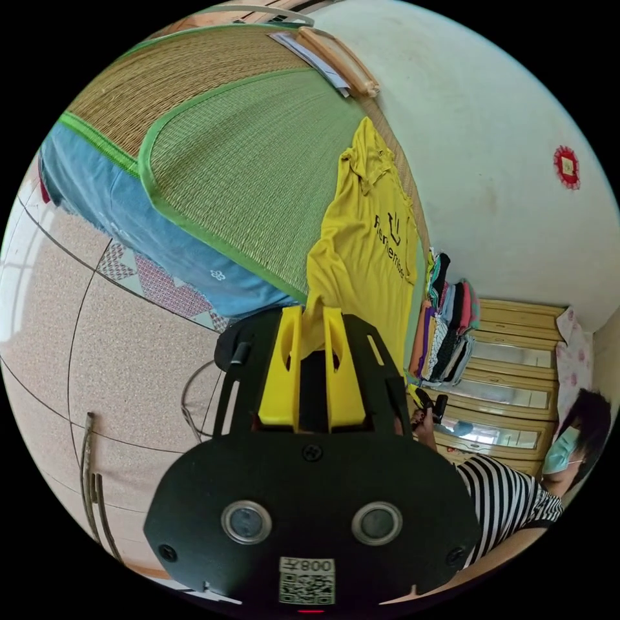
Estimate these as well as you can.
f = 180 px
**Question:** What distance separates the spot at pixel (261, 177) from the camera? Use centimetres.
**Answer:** The depth is 16.4 cm.

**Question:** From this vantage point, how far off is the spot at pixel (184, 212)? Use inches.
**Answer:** Approximately 4.5 in.

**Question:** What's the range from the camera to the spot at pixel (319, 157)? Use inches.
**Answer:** It's about 8.9 in away.

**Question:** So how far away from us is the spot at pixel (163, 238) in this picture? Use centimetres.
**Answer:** It's roughly 13.6 cm from the lens.

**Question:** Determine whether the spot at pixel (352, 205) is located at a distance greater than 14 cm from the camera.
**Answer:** yes

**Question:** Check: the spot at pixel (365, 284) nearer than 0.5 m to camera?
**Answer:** yes

